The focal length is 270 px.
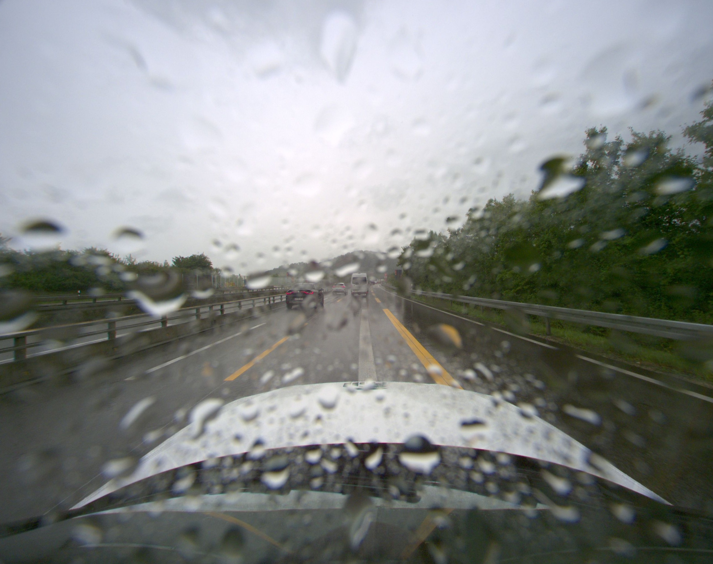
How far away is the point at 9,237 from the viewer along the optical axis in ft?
97.1

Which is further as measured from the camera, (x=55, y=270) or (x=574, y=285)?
(x=55, y=270)

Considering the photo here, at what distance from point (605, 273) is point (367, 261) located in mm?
60653

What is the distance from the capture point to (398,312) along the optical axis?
68255mm

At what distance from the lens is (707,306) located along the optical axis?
6767mm

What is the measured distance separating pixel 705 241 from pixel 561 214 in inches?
198

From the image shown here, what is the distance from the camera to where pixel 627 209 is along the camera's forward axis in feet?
33.1

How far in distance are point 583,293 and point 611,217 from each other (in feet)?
9.62

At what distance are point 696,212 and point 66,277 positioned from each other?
5412 cm

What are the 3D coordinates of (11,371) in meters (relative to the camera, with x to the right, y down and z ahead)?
(-5.26, 1.35, 4.01)

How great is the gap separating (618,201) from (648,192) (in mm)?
1698

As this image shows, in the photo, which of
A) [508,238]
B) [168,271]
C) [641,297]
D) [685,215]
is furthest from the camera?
[168,271]

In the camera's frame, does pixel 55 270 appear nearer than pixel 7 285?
No

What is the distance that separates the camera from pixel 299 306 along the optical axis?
1486 centimetres

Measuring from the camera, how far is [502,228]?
58.9ft

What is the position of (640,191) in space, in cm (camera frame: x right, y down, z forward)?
(895, -282, 855)

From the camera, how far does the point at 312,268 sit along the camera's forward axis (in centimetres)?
6763

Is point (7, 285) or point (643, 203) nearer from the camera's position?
point (643, 203)

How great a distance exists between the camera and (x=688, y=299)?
8103 millimetres

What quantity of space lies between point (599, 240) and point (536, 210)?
289cm

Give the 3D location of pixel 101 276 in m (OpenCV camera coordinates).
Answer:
(-38.29, -0.56, 39.35)

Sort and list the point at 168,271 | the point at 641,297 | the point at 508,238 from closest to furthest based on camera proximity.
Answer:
the point at 641,297
the point at 508,238
the point at 168,271

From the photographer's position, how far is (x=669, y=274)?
23.3ft
